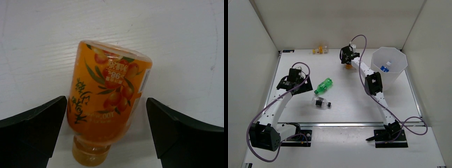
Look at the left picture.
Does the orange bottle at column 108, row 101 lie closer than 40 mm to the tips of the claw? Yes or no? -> no
